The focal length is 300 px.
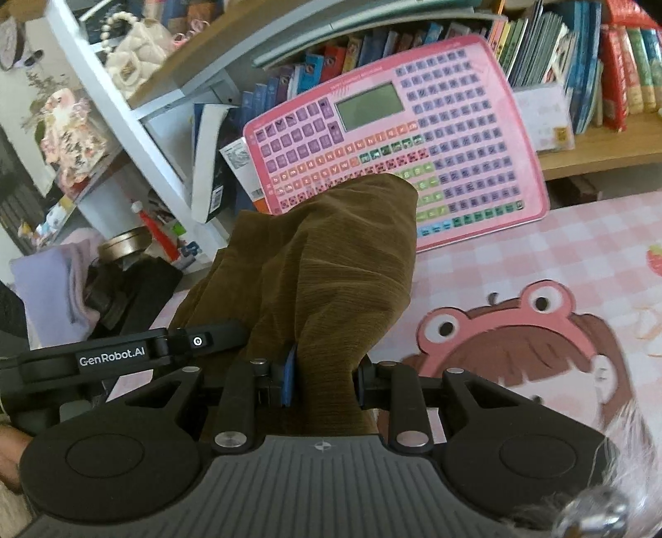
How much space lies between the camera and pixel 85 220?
25.12 inches

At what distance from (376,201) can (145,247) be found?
63.8 centimetres

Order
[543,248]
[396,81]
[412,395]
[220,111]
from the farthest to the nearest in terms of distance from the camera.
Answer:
[220,111]
[396,81]
[543,248]
[412,395]

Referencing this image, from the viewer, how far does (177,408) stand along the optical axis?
64mm

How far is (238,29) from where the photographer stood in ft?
0.90

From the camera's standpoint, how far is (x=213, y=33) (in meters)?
0.25

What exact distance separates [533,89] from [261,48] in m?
0.37

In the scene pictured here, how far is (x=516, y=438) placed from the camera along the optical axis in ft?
0.16

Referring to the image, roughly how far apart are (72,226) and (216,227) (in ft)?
1.91

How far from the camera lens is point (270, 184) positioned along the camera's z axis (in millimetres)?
361

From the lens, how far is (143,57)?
0.917 ft

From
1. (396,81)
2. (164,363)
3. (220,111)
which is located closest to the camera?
(164,363)

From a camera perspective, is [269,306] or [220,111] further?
[220,111]

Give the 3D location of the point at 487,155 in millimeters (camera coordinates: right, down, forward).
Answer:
(171, -122, 266)

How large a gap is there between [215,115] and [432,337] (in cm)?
34.7

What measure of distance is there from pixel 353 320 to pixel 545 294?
19.5 centimetres

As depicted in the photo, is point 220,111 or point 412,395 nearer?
point 412,395

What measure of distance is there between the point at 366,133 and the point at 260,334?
25.5 centimetres

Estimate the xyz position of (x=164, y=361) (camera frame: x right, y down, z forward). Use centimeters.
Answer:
(-7.6, 4.2, 13.3)

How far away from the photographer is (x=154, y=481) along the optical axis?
0.131ft

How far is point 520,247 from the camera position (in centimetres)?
25.7

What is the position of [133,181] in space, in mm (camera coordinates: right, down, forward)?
(-543, -274, 750)

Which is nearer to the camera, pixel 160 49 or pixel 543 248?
pixel 543 248
